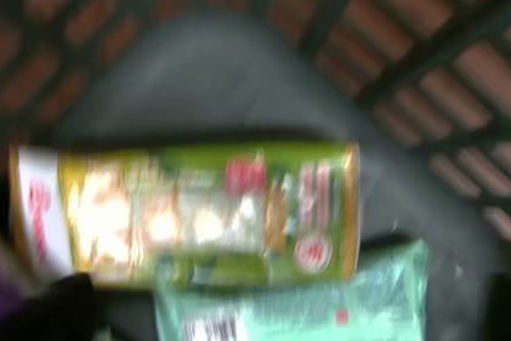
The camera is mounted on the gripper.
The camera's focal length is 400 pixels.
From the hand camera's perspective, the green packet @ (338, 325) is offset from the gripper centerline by 8.3 cm down.
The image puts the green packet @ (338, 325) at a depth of 18.7 cm.
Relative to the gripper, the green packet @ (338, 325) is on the right.
